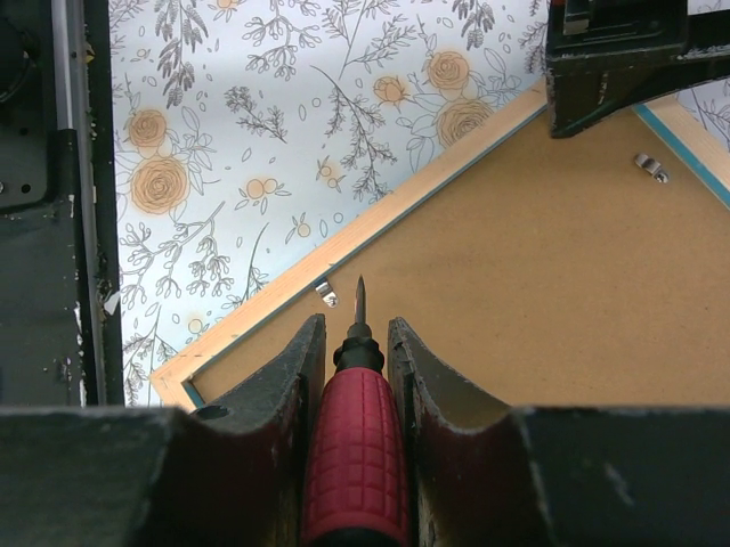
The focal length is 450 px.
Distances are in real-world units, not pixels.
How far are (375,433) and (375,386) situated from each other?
1.8cm

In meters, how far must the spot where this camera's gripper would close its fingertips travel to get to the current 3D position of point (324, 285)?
0.115

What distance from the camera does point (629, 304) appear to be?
248 millimetres

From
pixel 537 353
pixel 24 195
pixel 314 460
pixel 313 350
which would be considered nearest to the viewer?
pixel 314 460

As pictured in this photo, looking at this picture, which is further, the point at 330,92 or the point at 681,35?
the point at 330,92

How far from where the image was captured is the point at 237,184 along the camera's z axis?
287mm

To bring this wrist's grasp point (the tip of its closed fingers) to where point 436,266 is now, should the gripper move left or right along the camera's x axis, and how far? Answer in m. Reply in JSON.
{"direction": "right", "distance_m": 0.045}

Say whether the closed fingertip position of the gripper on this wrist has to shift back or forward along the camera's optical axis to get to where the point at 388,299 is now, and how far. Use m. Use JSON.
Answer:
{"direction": "forward", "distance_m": 0.110}

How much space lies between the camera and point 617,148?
0.260 metres

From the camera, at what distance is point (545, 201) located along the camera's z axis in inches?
10.22

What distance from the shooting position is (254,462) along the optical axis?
0.050 metres

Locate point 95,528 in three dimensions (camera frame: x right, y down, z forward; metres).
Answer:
(-0.018, 0.017, 0.029)

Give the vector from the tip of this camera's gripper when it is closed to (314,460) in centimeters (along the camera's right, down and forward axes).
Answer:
(-0.8, 2.1, -5.8)

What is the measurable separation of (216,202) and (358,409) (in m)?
0.220

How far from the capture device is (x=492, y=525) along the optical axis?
4.5cm

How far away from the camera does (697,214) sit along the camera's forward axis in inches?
9.91

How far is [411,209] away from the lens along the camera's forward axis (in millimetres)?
263

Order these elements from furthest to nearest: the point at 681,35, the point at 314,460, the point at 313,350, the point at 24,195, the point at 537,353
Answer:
the point at 24,195 > the point at 537,353 > the point at 681,35 > the point at 313,350 > the point at 314,460

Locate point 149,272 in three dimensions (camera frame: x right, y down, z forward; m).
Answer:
(-0.136, -0.001, 0.283)

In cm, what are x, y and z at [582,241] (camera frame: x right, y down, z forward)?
(12.6, -2.0, 25.5)

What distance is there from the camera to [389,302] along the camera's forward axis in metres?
0.259

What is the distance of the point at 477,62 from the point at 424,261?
137mm

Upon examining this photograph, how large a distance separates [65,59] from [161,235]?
149mm

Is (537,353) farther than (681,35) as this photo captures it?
Yes

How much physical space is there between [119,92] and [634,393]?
1.223ft

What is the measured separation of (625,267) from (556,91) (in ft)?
0.348

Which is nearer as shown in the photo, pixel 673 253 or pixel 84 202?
pixel 673 253
